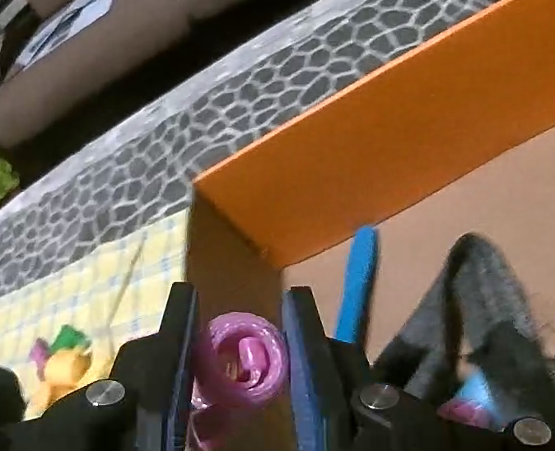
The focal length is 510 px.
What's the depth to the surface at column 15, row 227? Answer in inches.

~23.8 inches

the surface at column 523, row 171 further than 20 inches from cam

no

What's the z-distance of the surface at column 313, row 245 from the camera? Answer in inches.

~12.3 inches

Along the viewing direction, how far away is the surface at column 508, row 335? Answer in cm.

~15.0 centimetres

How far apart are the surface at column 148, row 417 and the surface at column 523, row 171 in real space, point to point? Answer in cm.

~25.7 centimetres

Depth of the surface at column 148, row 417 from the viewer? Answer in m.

~0.078 metres

